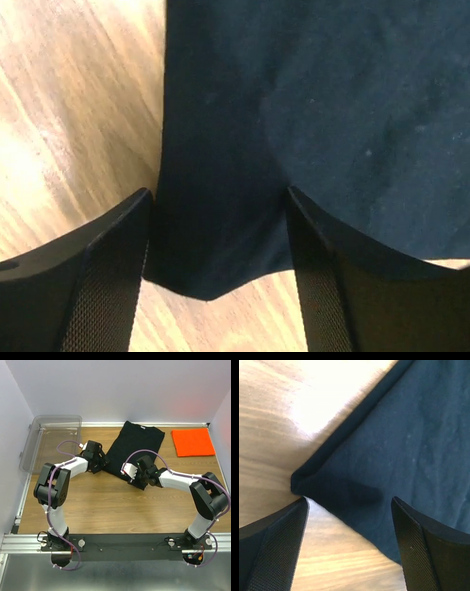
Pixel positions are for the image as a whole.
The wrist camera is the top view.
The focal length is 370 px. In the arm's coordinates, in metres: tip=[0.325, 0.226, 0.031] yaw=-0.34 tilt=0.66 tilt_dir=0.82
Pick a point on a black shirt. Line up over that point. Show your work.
Black shirt: pixel (351, 59)
Spot straight below the gripper: (217, 195)
Gap right in the picture ≈ 0.060 m
Gap up in the picture ≈ 0.052 m
Picture right, in the arm's axes = (cos(yaw), sin(yaw)) = (cos(-0.34), sin(-0.34)) = (0.943, -0.333)
Picture up, in the arm's axes = (-sin(yaw), cos(yaw)) = (0.333, 0.943)
Move = gap right × picture right + gap up × picture up = 0.060 × (0.943, -0.333) + 0.052 × (0.333, 0.943) = (0.074, 0.029) m
New position = tip + move = (0.325, 0.226) + (0.074, 0.029) = (0.399, 0.255) m
Distance to move = √(0.074² + 0.029²) = 0.079 m
Already lined up (within 0.02 m)? 0.079 ≥ 0.02, so no
